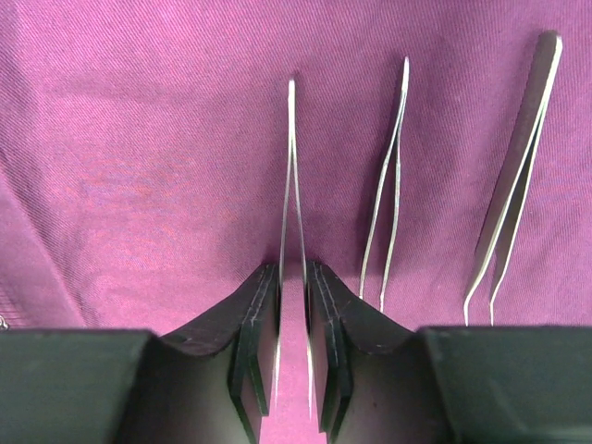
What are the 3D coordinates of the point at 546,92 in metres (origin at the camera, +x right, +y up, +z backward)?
(0.072, 0.037, -0.103)

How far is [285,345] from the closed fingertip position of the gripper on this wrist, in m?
0.049

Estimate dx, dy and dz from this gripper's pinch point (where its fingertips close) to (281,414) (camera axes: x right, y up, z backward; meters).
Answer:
(-0.005, -0.097, -0.067)

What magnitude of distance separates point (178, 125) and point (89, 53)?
0.029 m

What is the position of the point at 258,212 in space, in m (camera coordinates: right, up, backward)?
(-0.012, 0.003, -0.128)

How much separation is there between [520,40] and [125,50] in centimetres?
10.6

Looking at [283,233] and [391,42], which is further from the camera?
[283,233]

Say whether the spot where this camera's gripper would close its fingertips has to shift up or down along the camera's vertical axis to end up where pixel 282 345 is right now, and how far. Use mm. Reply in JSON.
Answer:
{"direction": "down", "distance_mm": 41}

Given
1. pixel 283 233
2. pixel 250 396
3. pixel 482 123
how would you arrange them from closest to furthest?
pixel 250 396, pixel 482 123, pixel 283 233

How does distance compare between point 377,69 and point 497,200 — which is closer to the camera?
point 377,69

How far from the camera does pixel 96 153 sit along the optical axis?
11.4 cm

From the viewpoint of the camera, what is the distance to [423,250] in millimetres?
140

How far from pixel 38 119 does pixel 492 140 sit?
5.45 inches

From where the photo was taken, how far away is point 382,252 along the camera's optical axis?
0.460 feet

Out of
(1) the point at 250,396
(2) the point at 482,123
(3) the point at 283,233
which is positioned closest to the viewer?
(1) the point at 250,396

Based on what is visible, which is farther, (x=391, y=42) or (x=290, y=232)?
(x=290, y=232)

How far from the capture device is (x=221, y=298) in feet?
0.508

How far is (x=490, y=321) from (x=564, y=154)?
0.277 feet

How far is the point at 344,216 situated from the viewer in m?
0.130

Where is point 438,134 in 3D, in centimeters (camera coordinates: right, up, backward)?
(4.5, 2.7, -11.2)

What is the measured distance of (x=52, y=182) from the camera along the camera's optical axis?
0.393ft

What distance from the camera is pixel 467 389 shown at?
3.0 cm

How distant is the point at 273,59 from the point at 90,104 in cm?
5.5

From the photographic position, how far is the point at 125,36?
0.094 metres

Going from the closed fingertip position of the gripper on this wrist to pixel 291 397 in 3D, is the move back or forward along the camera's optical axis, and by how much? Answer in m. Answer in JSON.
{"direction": "forward", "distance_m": 0.055}

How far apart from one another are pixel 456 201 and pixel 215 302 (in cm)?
10.4

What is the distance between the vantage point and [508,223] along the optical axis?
0.432 feet
